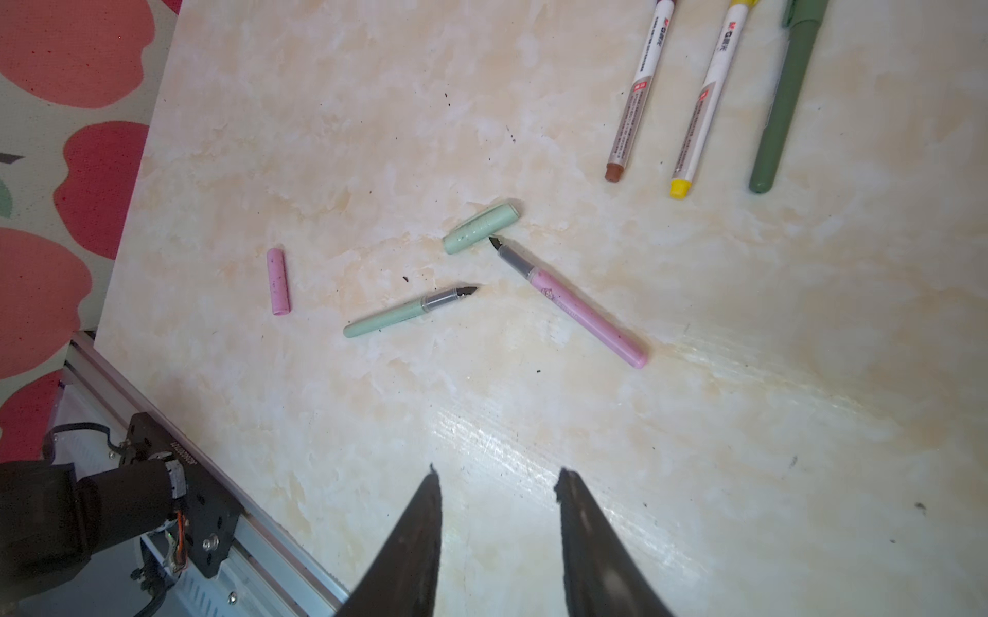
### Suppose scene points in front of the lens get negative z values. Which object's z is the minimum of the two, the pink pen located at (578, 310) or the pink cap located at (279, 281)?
the pink cap

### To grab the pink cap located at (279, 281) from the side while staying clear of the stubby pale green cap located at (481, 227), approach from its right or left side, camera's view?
left

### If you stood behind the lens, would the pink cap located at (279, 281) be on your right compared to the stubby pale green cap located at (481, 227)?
no

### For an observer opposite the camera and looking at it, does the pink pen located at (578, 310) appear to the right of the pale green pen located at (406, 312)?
no

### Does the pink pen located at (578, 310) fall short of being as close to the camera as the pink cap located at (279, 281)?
no

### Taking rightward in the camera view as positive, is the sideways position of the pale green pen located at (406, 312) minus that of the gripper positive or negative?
negative

